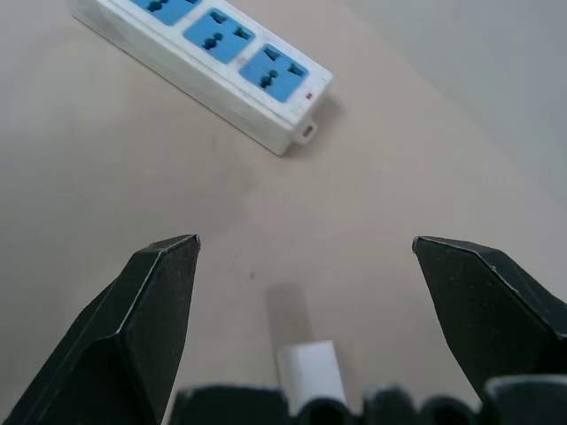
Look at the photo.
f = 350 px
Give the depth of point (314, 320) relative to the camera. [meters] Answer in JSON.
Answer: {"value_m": 0.20}
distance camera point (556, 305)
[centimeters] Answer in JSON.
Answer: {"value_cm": 6}
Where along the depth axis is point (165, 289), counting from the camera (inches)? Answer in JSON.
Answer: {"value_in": 3}
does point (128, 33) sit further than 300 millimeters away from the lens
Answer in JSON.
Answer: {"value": false}
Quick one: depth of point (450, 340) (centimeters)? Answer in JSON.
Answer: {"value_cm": 8}
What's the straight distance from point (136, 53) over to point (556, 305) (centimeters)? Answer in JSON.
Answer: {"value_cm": 24}
